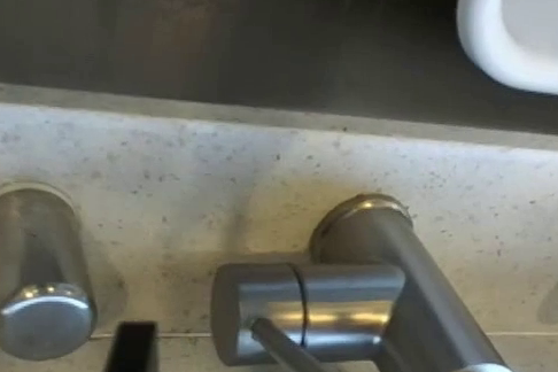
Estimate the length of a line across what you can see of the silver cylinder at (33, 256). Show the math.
True size ≈ 7.6 cm
Endpoints: (22, 184), (49, 358)
Size in the image = √((49 − 22)² + (358 − 184)²) = 176 px
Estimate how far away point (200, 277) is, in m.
0.42
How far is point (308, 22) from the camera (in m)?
0.48
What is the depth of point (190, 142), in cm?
36.8
